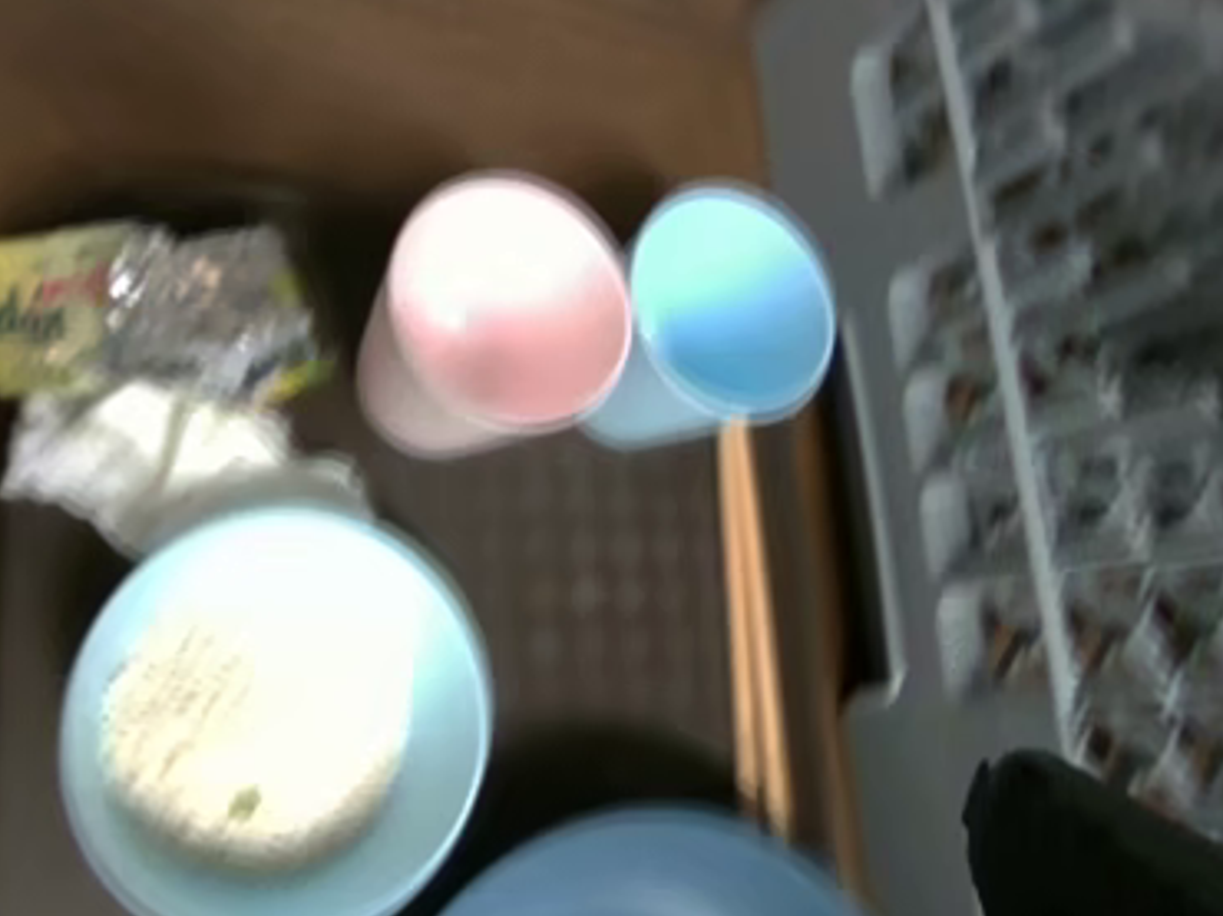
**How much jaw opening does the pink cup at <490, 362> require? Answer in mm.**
Approx. 77 mm

